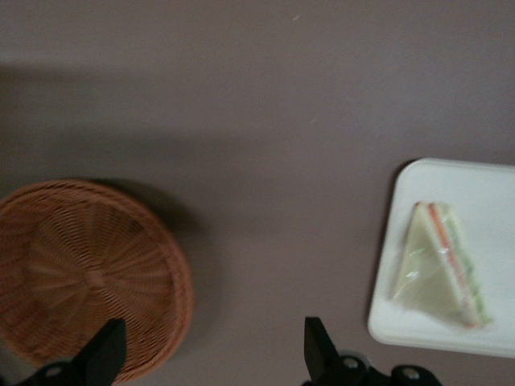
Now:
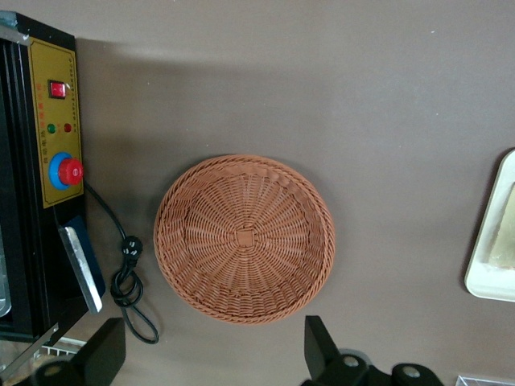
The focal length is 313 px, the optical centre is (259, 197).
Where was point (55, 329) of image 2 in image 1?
out of view
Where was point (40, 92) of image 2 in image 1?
out of view
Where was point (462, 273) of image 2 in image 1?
[365, 315]
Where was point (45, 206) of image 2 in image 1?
out of view
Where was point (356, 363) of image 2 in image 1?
on the gripper
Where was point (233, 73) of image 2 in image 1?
[60, 77]
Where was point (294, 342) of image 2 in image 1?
out of view
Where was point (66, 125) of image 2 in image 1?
out of view
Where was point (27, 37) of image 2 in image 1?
out of view
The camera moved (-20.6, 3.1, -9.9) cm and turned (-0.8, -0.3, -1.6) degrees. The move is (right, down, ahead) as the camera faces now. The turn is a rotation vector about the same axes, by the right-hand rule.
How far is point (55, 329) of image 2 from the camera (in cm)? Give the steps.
Match in image 1: out of view, so can't triangulate
Estimated depth: about 49.4 cm
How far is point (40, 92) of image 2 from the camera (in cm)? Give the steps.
Match in image 1: out of view, so can't triangulate
Estimated depth: about 42.2 cm
